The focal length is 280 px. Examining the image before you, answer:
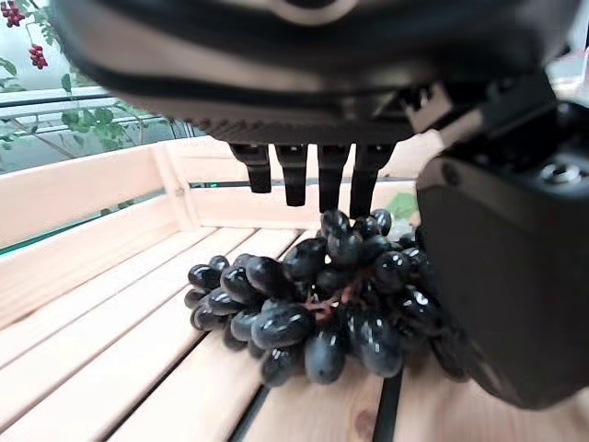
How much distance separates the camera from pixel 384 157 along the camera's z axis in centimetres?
13.1

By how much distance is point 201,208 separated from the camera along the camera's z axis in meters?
0.407

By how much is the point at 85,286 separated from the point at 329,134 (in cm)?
34.9

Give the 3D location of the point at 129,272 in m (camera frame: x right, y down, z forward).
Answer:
(-0.209, 0.049, 0.325)

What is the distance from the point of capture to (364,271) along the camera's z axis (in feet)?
0.537

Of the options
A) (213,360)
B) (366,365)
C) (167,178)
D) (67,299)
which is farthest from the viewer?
(167,178)

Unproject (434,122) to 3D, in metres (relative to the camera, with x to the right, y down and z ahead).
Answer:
(0.028, -0.024, 0.062)

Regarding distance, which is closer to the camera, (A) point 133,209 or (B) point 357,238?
(B) point 357,238

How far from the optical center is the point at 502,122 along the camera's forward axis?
0.192 ft

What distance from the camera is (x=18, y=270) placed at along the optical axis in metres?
0.263

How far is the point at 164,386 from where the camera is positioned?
0.179 meters

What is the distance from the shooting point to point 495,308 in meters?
0.071

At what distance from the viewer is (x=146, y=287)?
0.291 meters

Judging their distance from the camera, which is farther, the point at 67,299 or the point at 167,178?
the point at 167,178

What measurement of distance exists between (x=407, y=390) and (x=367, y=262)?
75 millimetres

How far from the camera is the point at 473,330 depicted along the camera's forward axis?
7.9 centimetres

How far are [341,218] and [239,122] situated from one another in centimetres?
11.5

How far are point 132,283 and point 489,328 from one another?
334 millimetres

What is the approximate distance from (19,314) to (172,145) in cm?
24.7

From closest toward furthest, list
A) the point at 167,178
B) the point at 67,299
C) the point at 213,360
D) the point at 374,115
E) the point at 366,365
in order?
the point at 374,115 < the point at 366,365 < the point at 213,360 < the point at 67,299 < the point at 167,178

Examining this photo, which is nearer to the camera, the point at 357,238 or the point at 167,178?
the point at 357,238

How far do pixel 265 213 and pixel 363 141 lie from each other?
31.7 centimetres

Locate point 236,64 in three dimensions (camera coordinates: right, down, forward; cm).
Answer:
(-1.3, -3.1, 5.2)
